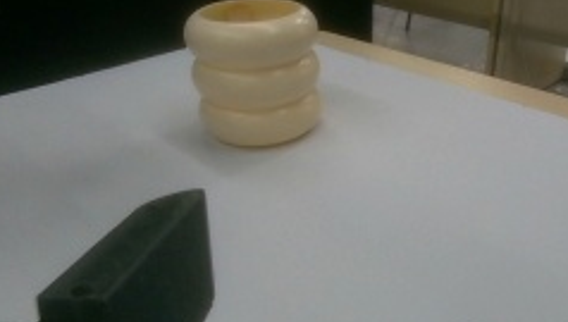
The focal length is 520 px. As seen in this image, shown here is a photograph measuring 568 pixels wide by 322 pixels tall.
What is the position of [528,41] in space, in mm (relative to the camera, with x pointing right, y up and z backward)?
(931, 458, -1880)

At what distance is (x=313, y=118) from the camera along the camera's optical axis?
1.426 ft

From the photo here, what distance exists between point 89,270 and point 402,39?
2.910 m

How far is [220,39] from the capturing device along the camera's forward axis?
0.392 m

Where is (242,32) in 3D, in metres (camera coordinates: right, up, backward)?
(-0.028, 0.093, -0.386)

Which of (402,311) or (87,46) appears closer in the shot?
(402,311)

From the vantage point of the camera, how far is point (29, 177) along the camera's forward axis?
422 millimetres

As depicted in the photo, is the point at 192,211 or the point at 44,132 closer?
the point at 192,211

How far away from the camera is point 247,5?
17.79 inches

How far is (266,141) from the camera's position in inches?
16.69

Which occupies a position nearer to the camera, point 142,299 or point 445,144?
point 142,299

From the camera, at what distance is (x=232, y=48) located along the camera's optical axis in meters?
0.392

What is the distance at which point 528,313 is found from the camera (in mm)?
252

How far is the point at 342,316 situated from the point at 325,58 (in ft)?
1.318

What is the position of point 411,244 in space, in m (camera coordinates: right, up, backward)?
(0.078, -0.051, -0.309)

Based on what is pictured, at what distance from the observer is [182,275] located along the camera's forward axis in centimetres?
8.6

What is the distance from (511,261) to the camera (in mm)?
287

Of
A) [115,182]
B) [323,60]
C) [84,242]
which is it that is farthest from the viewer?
[323,60]

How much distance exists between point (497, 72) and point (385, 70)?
146.7 centimetres

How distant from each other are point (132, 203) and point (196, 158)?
2.69 inches

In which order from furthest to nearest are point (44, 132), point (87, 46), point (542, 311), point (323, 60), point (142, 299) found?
point (87, 46), point (323, 60), point (44, 132), point (542, 311), point (142, 299)

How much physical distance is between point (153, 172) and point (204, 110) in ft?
0.213

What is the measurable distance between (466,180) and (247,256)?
0.168m
